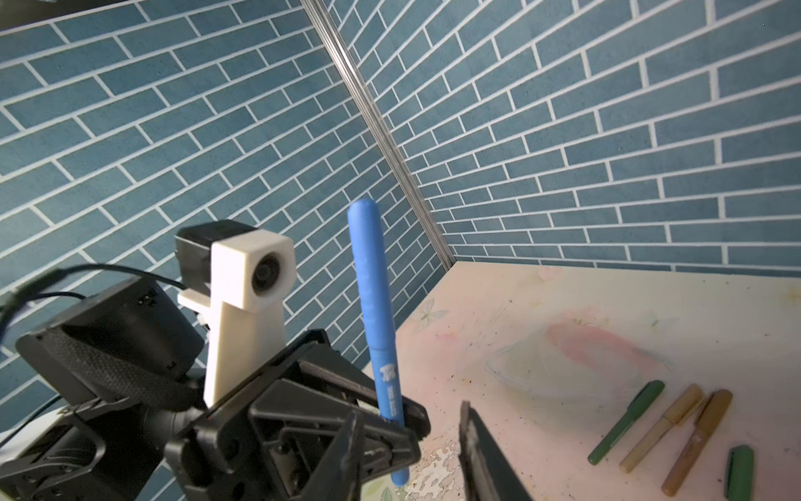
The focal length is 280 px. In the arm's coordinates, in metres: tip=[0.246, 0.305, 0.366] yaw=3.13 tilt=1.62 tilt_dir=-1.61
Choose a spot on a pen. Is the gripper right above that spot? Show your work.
Pen: pixel (373, 303)
Where the gripper would land: below the image
Gap right in the image ≈ 0.004 m
Gap up in the image ≈ 0.026 m
Image right, in the arm's axes = (cos(yaw), sin(yaw)) = (cos(3.13), sin(3.13)) = (-1.000, 0.012)
Image up, in the arm's axes = (-sin(yaw), cos(yaw)) = (-0.012, -1.000)
Move = gap right × image right + gap up × image up = 0.004 × (-1.000, 0.012) + 0.026 × (-0.012, -1.000) = (-0.004, -0.026) m
New position = tip + move = (0.246, 0.305) + (-0.004, -0.026) = (0.242, 0.279) m
Distance to move = √((-0.004)² + (-0.026)²) = 0.026 m
Lined up (within 0.02 m)? 0.026 ≥ 0.02, so no
